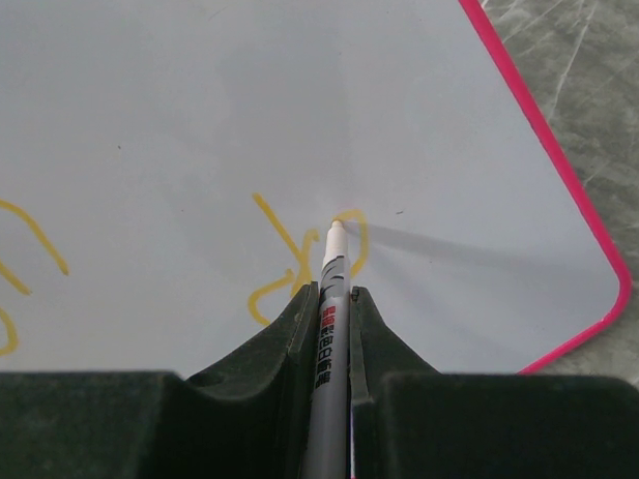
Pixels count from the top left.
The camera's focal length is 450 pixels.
[INFO] the surface at <285, 363> to the surface at <222, 313> dist: 12.6 centimetres
[INFO] depth order the surface at <222, 313> vs the surface at <202, 82> - farther: the surface at <222, 313>
[INFO] which nearer the surface at <285, 363> vs the surface at <106, 147>: the surface at <285, 363>
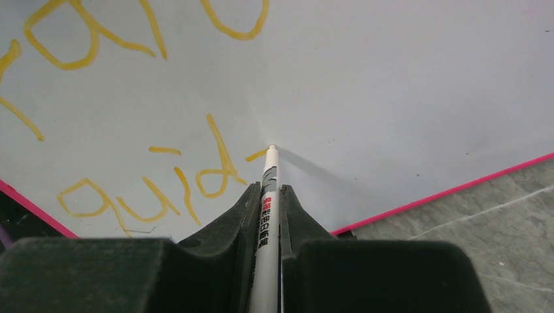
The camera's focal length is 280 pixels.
[INFO] the surface at <65, 47> to the surface at <198, 235> dist: 12.1 centimetres
[INFO] depth order the surface at <438, 48> vs the surface at <198, 235> - farther: the surface at <438, 48>
[INFO] which nearer the surface at <513, 275> vs the surface at <326, 97>: the surface at <326, 97>
